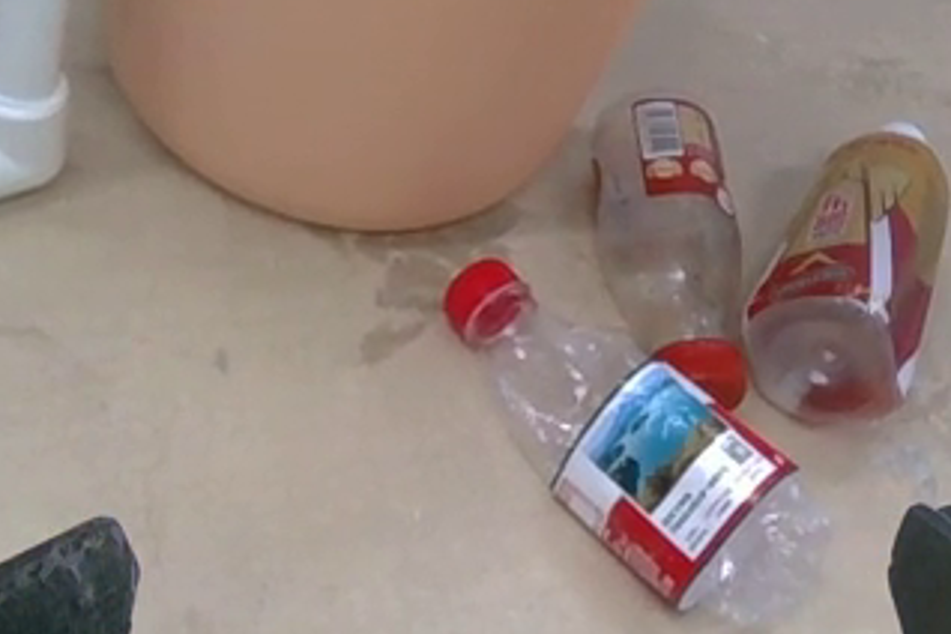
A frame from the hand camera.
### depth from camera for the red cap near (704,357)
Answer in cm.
approx. 50.7cm

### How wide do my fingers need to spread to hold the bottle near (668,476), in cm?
approx. 6.5cm

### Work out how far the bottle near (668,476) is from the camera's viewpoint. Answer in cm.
approx. 45.0cm

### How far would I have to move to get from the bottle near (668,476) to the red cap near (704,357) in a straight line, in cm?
approx. 7.2cm

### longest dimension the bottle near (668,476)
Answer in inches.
approx. 7.1in

